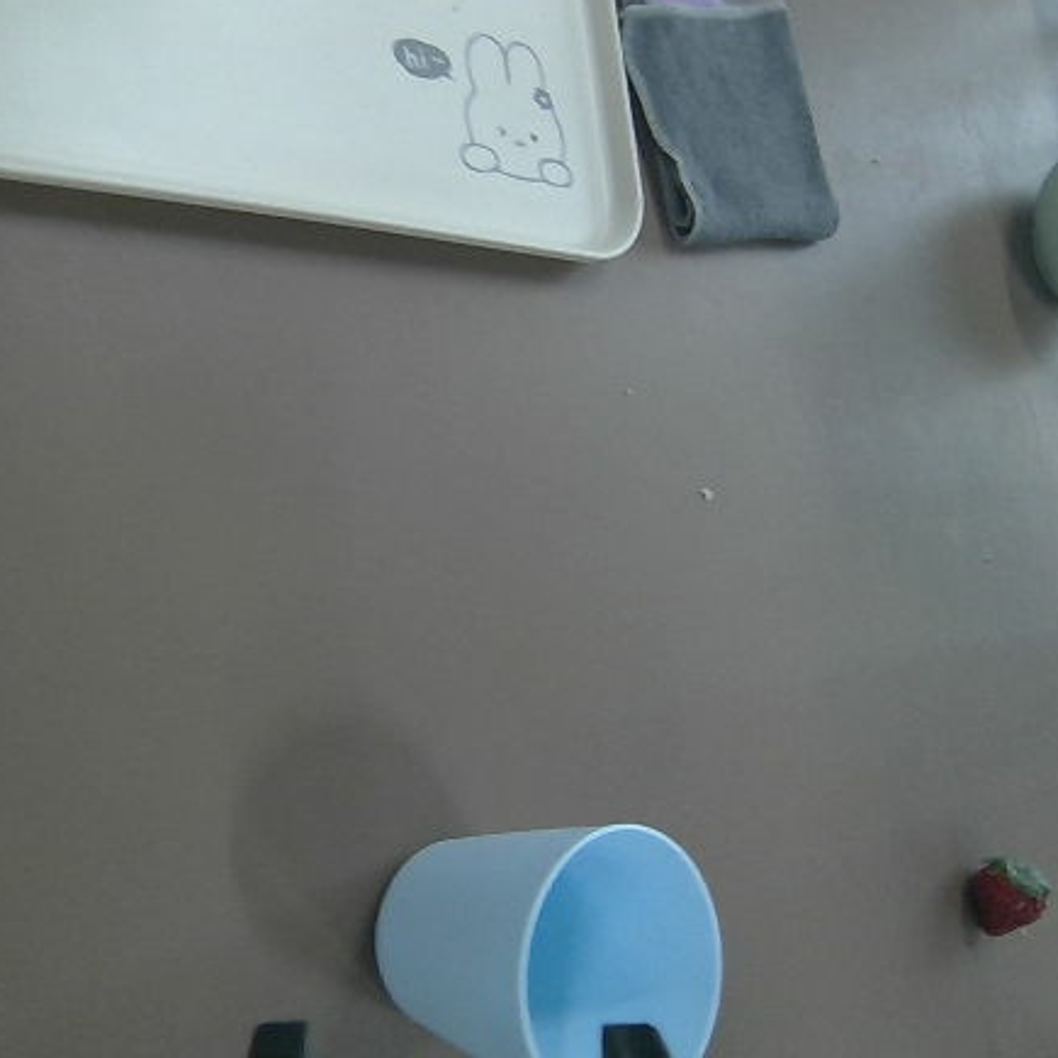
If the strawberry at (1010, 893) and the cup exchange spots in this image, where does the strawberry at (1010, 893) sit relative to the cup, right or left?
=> left
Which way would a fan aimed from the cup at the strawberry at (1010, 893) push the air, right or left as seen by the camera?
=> right
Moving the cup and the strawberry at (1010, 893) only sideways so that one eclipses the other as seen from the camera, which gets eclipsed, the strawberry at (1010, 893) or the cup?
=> the strawberry
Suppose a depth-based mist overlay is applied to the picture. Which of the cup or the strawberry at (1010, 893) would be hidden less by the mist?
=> the cup
